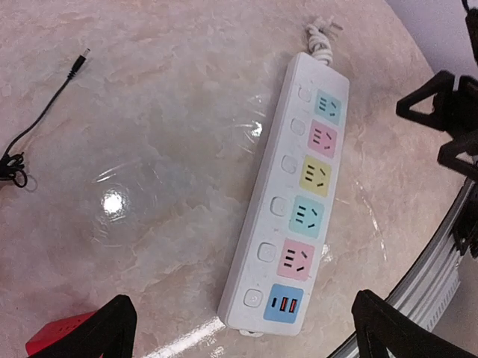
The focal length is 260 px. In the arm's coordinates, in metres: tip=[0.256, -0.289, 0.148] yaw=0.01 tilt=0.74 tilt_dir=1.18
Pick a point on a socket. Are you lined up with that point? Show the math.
Socket: at (297, 253)
Going straight down, the gripper lands at: (190, 269)
Offset right in the picture ~ 0.092 m
Offset up in the picture ~ 0.011 m
Picture right, in the arm's axes = (cos(yaw), sin(yaw)) = (cos(0.01), sin(0.01)) = (1.000, 0.010)
Picture up, in the arm's axes = (-sin(yaw), cos(yaw)) = (-0.010, 1.000)
Move = offset right * picture right + offset up * picture up = 0.092 * (1.000, 0.010) + 0.011 * (-0.010, 1.000) = (0.092, 0.012) m
Target = tip + move = (0.256, -0.289) + (0.092, 0.012) = (0.348, -0.277) m
Length of the move = sqrt(0.092**2 + 0.012**2) = 0.093 m
Lined up (within 0.02 m)? 0.093 >= 0.02, so no
